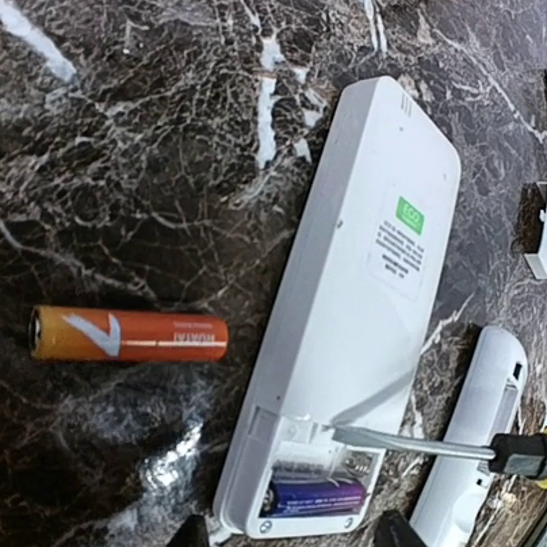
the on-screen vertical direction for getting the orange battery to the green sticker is up
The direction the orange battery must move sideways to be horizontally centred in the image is right.
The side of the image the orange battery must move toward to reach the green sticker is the right.
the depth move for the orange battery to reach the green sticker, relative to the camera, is farther
